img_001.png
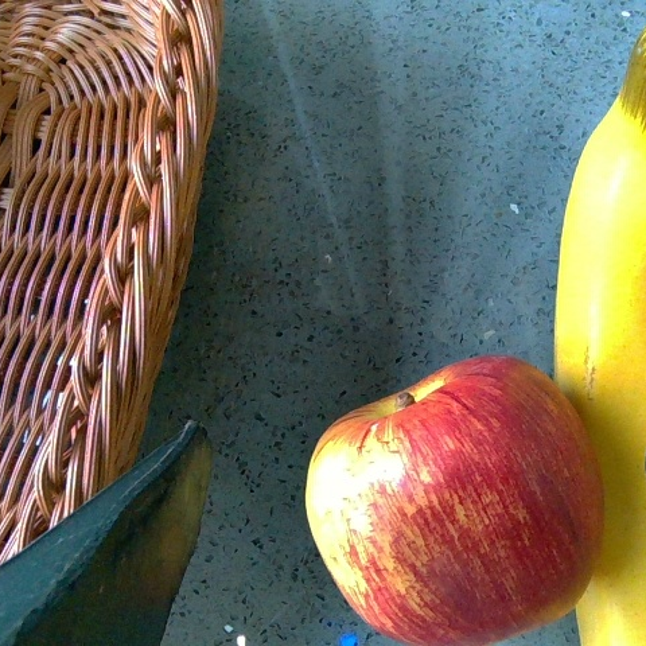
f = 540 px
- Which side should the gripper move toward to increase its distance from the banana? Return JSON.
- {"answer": "left"}
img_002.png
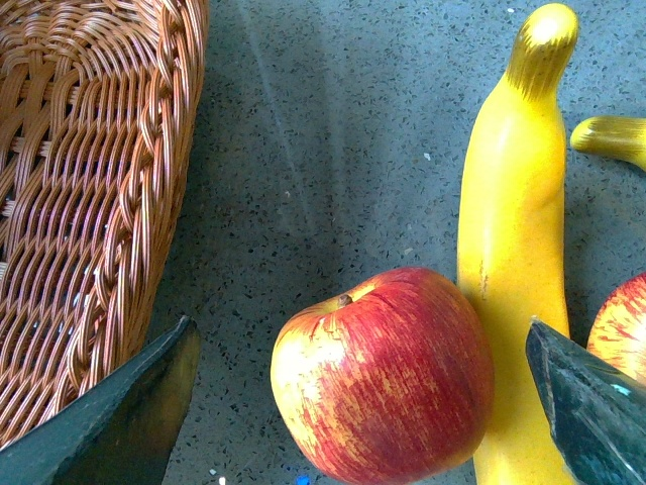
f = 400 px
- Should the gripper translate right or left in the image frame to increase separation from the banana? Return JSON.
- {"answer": "left"}
